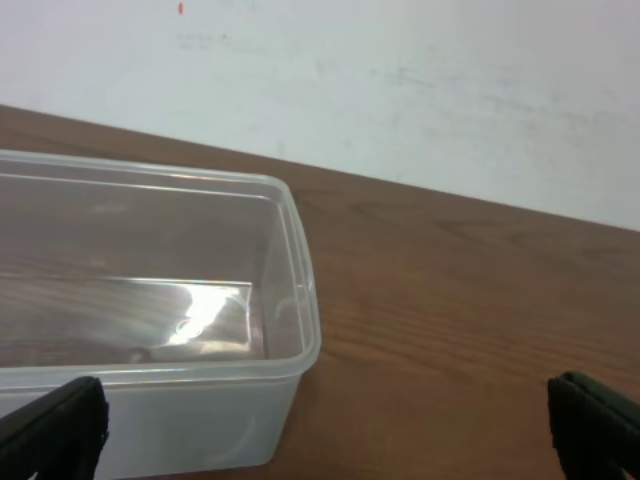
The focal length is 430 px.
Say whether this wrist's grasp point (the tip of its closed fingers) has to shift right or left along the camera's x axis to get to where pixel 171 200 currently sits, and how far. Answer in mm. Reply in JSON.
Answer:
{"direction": "left", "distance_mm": 110}

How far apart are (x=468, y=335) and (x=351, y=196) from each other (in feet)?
0.820

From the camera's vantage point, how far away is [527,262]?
19.54 inches

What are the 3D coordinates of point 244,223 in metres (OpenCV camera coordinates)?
(-0.056, -0.013, 0.331)

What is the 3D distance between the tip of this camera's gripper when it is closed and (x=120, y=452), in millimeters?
175

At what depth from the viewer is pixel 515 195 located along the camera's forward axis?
1.990ft

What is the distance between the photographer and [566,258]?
0.523 meters

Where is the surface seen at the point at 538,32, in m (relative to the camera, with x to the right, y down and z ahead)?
(0.256, -0.243, 0.490)

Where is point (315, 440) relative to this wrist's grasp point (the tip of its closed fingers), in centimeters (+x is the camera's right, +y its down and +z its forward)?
(-0.7, 9.0, 17.2)

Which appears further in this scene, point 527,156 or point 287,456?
point 527,156

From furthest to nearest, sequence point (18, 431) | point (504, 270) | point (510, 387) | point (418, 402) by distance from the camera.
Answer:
1. point (504, 270)
2. point (510, 387)
3. point (418, 402)
4. point (18, 431)

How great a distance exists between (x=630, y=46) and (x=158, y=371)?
1.991ft

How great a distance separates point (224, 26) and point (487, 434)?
50.8 centimetres

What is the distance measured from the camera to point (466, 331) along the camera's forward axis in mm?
377

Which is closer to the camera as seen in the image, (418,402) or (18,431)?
(18,431)

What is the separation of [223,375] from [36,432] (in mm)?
123

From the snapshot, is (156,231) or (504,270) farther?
(504,270)

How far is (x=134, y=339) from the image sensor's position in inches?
12.20

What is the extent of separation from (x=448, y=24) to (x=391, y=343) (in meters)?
0.375

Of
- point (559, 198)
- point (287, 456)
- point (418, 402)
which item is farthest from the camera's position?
point (559, 198)

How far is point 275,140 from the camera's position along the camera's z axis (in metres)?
0.590

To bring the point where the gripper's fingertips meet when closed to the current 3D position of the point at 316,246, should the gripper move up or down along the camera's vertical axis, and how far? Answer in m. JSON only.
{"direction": "up", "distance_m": 0.028}

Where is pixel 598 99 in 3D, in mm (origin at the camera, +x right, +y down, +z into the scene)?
(353, -179, 527)

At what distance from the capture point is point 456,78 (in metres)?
0.525

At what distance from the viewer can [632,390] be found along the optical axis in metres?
0.349

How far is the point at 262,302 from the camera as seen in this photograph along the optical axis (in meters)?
0.360

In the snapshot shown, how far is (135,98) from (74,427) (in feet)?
1.905
